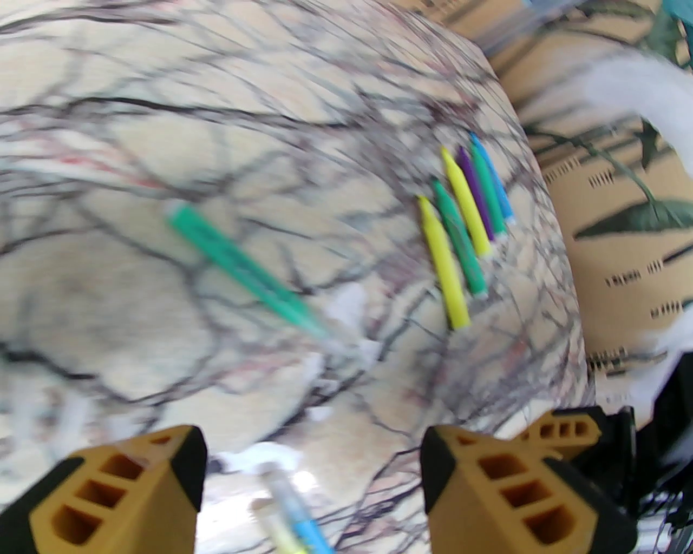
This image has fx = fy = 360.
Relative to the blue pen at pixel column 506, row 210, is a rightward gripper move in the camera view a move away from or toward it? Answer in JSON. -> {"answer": "toward"}
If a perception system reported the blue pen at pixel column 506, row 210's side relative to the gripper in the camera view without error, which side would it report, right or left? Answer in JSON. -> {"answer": "right"}
